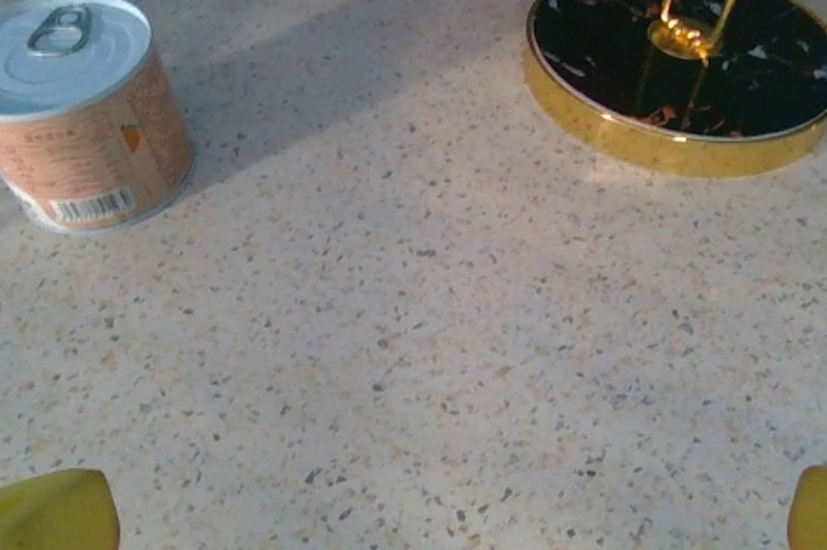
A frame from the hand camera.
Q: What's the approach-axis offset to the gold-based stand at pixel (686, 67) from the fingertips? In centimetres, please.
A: approximately 25.7cm
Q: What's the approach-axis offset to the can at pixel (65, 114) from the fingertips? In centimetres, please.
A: approximately 15.7cm
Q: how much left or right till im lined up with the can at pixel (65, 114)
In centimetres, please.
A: left by 13.0cm
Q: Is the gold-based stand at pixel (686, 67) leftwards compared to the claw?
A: no
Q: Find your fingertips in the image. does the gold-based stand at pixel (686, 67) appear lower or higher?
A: higher
